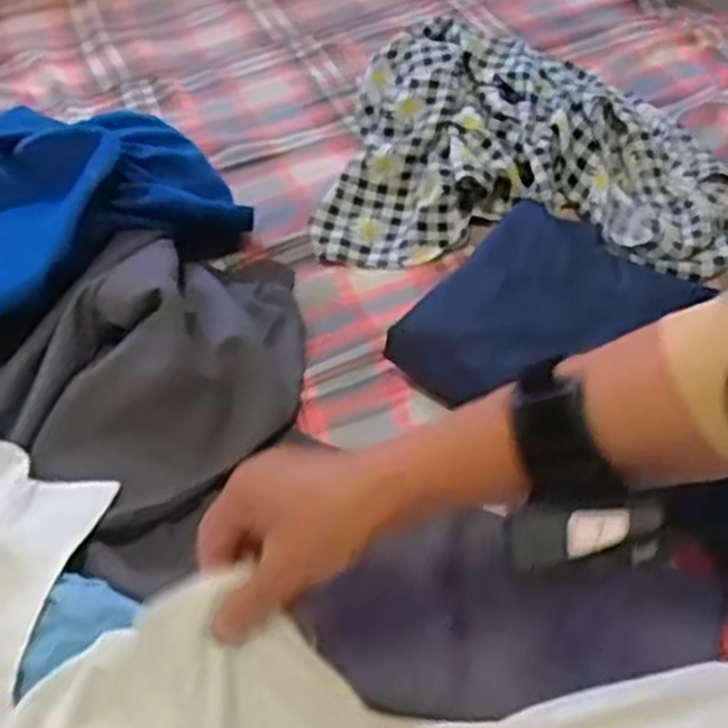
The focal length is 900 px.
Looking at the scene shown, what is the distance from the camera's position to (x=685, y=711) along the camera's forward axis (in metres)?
0.469

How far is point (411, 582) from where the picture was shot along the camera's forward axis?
1.775 ft

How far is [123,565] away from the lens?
0.586 metres

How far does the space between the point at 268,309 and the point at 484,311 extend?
7.25 inches

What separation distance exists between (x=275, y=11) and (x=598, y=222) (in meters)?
0.579

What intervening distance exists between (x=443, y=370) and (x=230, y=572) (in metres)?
0.208

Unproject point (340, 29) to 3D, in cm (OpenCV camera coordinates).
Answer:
(-2.7, -40.5, 105.5)

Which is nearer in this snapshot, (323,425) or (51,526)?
(51,526)

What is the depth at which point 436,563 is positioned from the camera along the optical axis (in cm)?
54.5

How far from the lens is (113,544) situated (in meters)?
0.604

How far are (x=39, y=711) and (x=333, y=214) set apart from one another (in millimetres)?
436

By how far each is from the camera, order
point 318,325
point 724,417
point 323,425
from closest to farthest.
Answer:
1. point 724,417
2. point 323,425
3. point 318,325

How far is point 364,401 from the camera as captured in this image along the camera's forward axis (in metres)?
0.672

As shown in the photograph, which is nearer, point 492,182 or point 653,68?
point 492,182

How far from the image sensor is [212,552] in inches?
19.33

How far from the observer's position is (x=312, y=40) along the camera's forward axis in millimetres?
1042

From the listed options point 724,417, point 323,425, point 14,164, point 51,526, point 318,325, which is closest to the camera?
point 724,417

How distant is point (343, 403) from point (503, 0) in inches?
26.29

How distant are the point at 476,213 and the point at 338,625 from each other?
1.262 ft

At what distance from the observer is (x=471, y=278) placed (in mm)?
649

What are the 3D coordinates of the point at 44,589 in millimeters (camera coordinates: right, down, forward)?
(-176, 123, 560)

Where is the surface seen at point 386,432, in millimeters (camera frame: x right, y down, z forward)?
(19, 46, 655)

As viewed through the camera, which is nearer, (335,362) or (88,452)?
(88,452)
